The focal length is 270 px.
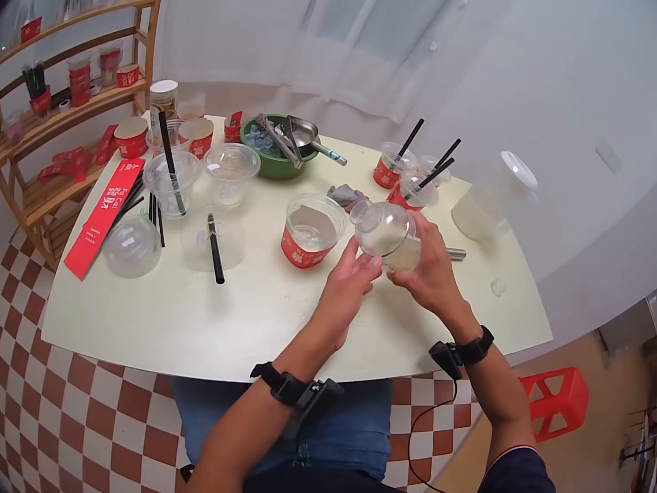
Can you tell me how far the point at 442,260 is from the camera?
1.206 ft

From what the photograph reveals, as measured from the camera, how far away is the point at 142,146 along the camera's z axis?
1.475 ft

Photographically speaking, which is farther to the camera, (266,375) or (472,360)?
(472,360)

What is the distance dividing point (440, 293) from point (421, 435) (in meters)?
1.116

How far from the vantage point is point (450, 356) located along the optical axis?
35.9 cm

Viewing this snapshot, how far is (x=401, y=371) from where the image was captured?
1.341 ft

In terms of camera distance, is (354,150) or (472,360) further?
(354,150)

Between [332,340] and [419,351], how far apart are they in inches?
8.77

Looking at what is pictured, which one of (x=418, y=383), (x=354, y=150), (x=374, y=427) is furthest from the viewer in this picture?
(x=418, y=383)

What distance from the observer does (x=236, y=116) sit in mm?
544

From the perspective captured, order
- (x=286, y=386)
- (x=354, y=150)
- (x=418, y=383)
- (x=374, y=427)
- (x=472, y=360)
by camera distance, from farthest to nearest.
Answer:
(x=418, y=383) > (x=354, y=150) > (x=374, y=427) > (x=472, y=360) > (x=286, y=386)

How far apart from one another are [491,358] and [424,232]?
0.224 meters

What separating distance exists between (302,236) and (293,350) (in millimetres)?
222

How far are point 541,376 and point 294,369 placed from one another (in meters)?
1.795

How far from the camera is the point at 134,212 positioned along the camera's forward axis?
0.384 metres

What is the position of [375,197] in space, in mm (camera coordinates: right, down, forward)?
(106, -112, 606)

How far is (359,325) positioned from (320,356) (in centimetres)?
13.4

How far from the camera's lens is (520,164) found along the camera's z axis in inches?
20.98

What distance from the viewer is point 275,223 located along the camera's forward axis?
0.479 metres

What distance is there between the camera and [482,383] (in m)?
0.331

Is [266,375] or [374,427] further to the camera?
[374,427]

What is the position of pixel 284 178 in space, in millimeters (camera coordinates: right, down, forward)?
(-93, -144, 556)

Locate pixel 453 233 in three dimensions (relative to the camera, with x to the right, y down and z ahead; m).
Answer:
(0.347, -0.037, 0.698)
